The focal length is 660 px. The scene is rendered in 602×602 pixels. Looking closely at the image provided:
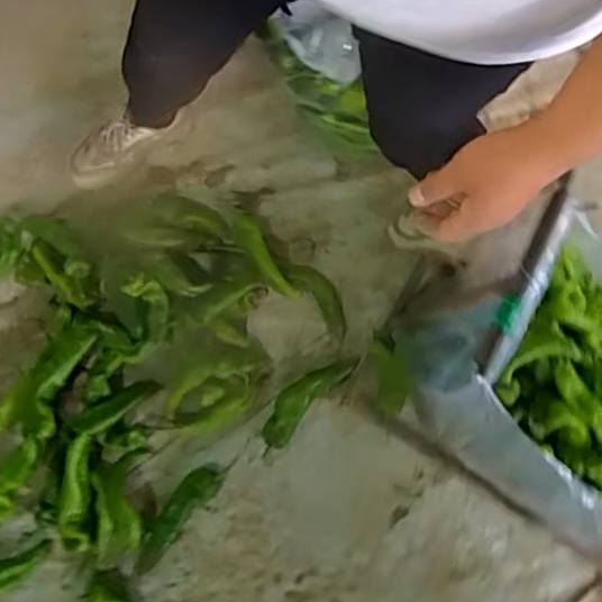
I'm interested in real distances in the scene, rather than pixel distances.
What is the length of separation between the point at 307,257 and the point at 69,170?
478mm

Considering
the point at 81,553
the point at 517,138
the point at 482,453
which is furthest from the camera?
the point at 81,553

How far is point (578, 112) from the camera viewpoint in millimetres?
414

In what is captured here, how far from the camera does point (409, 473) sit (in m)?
1.210

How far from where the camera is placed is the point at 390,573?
120.6 cm

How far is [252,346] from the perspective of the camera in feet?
3.982

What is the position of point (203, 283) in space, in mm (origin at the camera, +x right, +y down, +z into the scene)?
(-171, -42, 1178)

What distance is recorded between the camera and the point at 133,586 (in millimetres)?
1178

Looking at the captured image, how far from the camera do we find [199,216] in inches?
48.66

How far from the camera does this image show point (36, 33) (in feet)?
4.156

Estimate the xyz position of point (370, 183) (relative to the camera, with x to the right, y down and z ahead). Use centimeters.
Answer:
(13.5, -23.6, 125.6)

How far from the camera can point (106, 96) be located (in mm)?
1242

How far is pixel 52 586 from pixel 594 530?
81.4cm

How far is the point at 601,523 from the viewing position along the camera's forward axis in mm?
852

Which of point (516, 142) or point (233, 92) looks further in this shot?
point (233, 92)

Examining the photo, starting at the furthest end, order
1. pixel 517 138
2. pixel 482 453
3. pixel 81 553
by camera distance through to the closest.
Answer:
1. pixel 81 553
2. pixel 482 453
3. pixel 517 138

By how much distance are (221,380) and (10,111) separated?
659 mm

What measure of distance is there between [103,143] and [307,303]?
1.580 ft

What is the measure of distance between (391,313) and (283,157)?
36.3cm

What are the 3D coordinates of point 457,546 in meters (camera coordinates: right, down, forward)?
(0.268, 0.398, 1.222)

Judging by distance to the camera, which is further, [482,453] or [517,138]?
[482,453]

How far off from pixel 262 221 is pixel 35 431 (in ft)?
1.679
